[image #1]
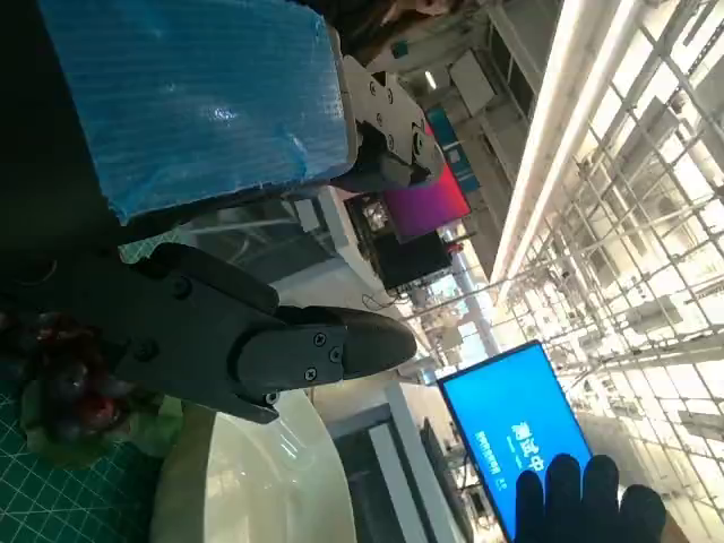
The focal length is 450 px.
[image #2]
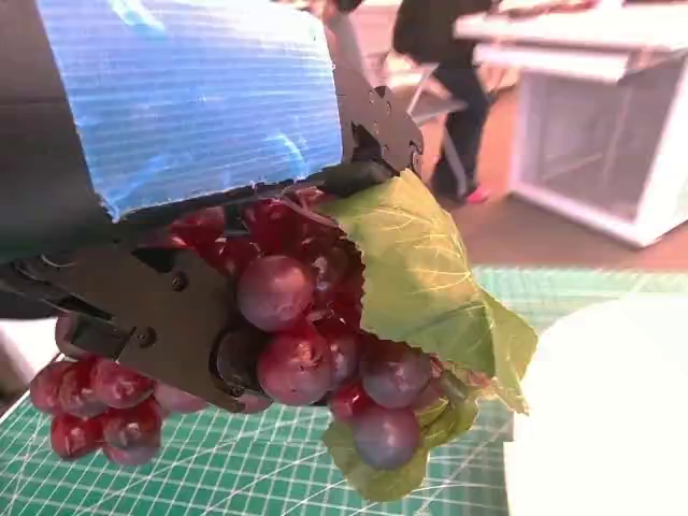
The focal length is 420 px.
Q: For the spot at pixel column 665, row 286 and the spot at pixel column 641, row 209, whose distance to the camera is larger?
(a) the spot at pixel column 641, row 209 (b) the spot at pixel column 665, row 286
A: (a) the spot at pixel column 641, row 209
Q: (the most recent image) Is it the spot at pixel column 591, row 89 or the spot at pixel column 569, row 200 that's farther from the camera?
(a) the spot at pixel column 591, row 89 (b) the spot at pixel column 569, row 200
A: (b) the spot at pixel column 569, row 200
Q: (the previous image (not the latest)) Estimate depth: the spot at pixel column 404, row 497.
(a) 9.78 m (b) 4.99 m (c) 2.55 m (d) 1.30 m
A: (d) 1.30 m
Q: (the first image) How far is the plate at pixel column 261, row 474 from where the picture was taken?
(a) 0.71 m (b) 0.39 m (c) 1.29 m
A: (b) 0.39 m
